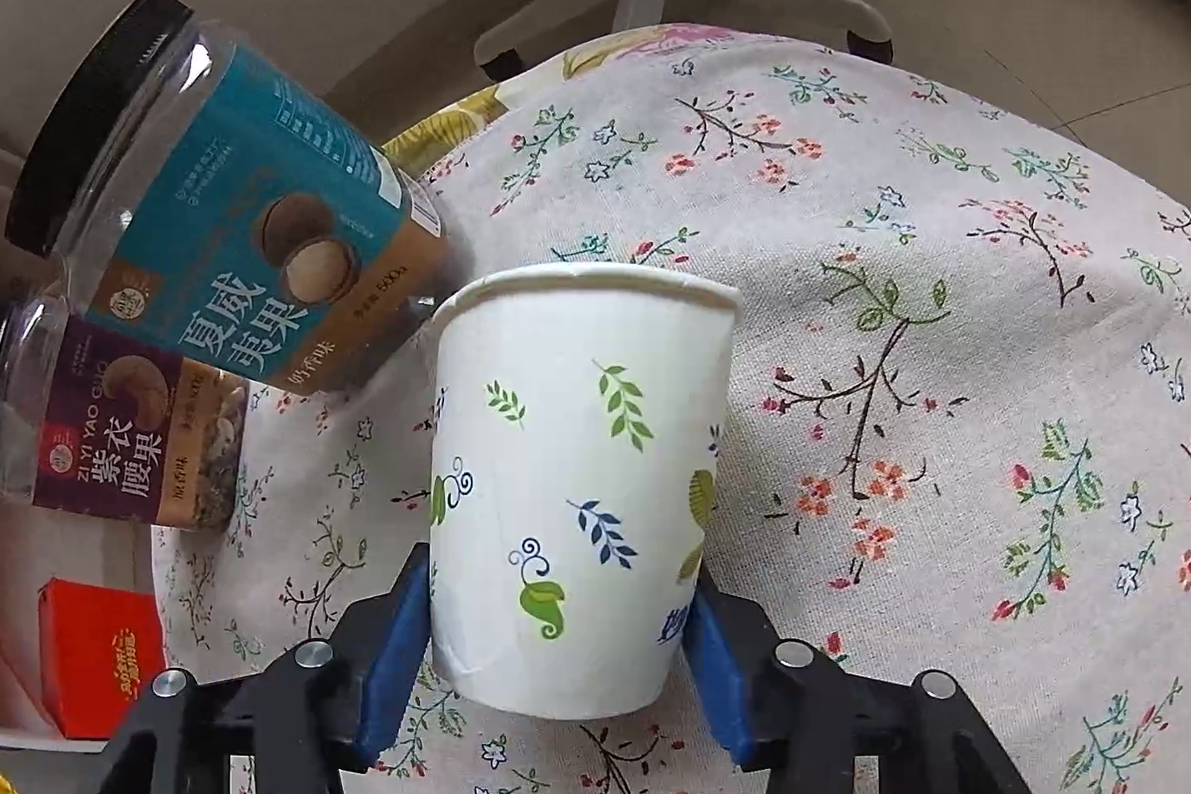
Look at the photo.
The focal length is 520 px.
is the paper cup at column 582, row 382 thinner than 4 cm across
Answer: no
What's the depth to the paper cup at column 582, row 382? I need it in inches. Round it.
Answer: Roughly 3 in.
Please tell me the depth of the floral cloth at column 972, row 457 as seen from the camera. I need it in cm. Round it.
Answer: Around 10 cm.
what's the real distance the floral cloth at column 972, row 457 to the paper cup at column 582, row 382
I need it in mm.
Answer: Estimated: 104 mm.
